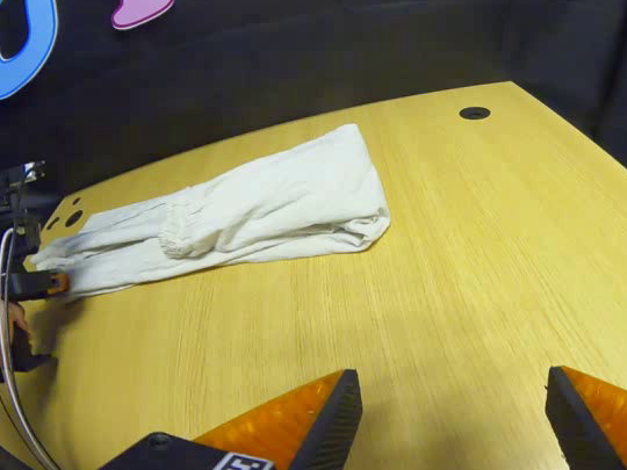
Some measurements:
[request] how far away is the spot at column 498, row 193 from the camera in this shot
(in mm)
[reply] From the viewpoint of this photo, the spot at column 498, row 193 is 404 millimeters away.
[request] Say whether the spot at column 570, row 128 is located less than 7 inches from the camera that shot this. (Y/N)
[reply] N.
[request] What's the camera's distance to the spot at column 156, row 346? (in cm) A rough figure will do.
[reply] Looking through the camera, the spot at column 156, row 346 is about 39 centimeters away.
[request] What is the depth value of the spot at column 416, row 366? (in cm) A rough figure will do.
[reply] Along the camera's viewing axis, the spot at column 416, row 366 is 28 centimeters out.
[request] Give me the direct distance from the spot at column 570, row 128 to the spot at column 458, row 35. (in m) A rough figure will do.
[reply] Measured point to point, the spot at column 570, row 128 and the spot at column 458, row 35 are 0.28 meters apart.
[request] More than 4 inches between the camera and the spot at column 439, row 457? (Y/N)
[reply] Y.
